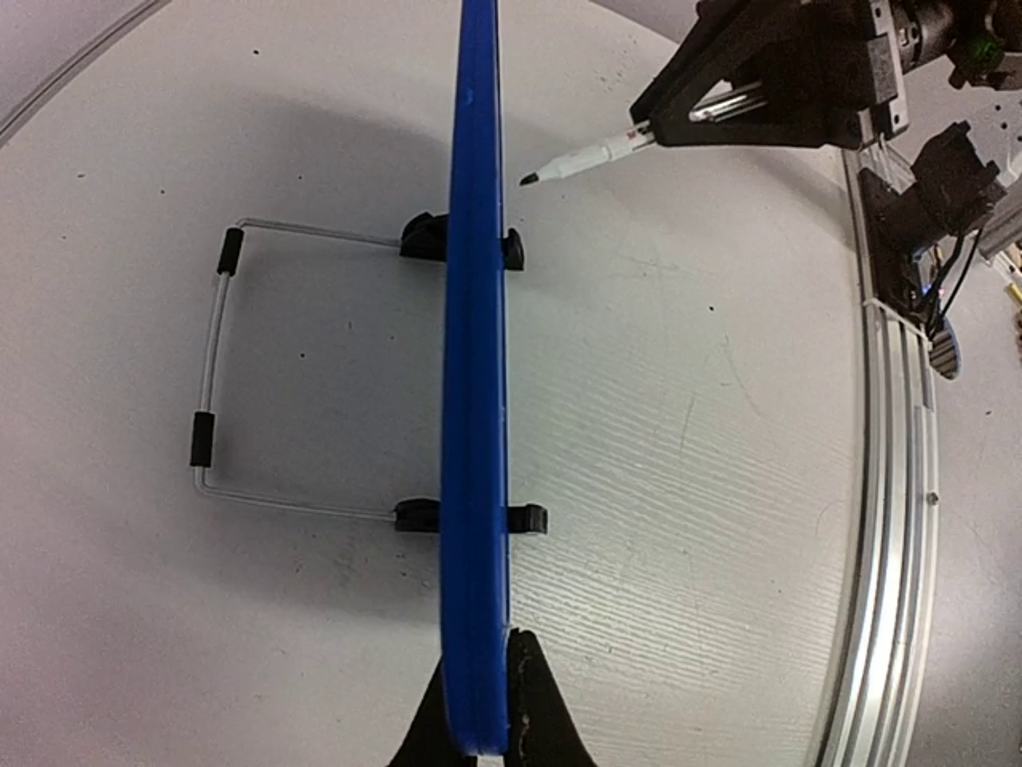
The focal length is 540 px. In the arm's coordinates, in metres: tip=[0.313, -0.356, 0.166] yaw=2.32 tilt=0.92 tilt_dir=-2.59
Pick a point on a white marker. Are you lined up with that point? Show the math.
White marker: pixel (615, 147)
Going straight down, the gripper lands at: (412, 627)
Offset right in the image ≈ 0.049 m
Offset up in the image ≈ 0.165 m
Image right, in the arm's axes = (cos(yaw), sin(yaw)) = (cos(2.32), sin(2.32)) = (-0.681, 0.732)
Image up, in the arm's axes = (-sin(yaw), cos(yaw)) = (-0.732, -0.681)
Move = offset right × image right + offset up × image up = 0.049 × (-0.681, 0.732) + 0.165 × (-0.732, -0.681) = (-0.154, -0.076) m
New position = tip + move = (0.313, -0.356) + (-0.154, -0.076) = (0.159, -0.432) m
Distance to move = √((-0.154)² + (-0.076)²) = 0.172 m
Lined up (within 0.02 m)? 0.172 ≥ 0.02, so no
